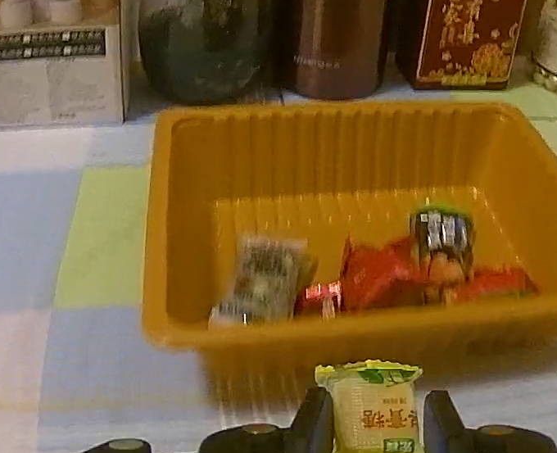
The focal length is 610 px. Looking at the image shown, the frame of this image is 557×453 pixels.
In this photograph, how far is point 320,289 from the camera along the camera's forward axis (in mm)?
357

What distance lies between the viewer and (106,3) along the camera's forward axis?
454mm

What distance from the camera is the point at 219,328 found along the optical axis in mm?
275

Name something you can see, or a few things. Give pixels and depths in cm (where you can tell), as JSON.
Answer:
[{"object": "yellow candy", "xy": [376, 428], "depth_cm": 14.1}, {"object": "orange tray", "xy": [183, 228]}, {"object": "jars", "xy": [204, 6], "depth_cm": 48.8}]

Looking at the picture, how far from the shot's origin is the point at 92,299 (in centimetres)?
36.8

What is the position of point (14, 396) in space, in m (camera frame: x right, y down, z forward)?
(-0.149, 0.091, 0.308)

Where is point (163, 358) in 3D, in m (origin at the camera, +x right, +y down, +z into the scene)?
(-0.066, 0.073, 0.336)

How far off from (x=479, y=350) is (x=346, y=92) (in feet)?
1.008

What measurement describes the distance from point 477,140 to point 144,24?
30.2cm

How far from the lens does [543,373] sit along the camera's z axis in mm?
330

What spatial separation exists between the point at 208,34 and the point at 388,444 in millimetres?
432

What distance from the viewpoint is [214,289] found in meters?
0.379

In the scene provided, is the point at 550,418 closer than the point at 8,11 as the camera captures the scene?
Yes

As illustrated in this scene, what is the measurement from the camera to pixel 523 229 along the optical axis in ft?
1.337

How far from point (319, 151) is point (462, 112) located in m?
0.111

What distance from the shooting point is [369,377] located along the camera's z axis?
0.149 meters

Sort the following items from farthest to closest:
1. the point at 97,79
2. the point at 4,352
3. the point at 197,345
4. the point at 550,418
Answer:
the point at 97,79, the point at 4,352, the point at 550,418, the point at 197,345

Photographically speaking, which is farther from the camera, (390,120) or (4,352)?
(390,120)
